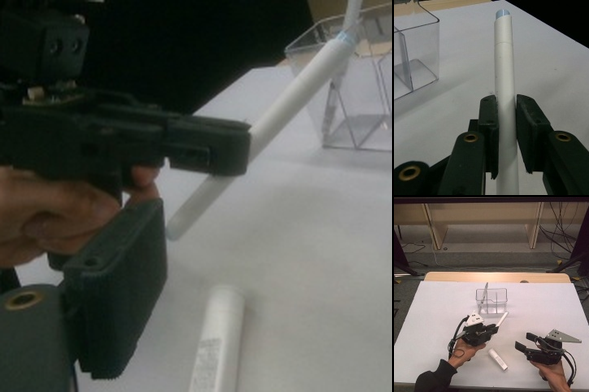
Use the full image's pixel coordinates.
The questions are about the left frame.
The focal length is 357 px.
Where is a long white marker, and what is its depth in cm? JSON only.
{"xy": [289, 98], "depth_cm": 17.5}
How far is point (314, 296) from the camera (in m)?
0.221
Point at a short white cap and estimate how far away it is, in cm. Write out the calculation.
Location: (226, 296)
Endpoints: (208, 298), (244, 298)
Apparent size = 244 - 208 = 36 px
Actual size ≈ 2.2 cm
Distance from the camera = focal length × actual size / apparent size = 357 × 2.2 / 36 = 21.8 cm
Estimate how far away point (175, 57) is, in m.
1.364
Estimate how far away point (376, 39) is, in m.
0.298
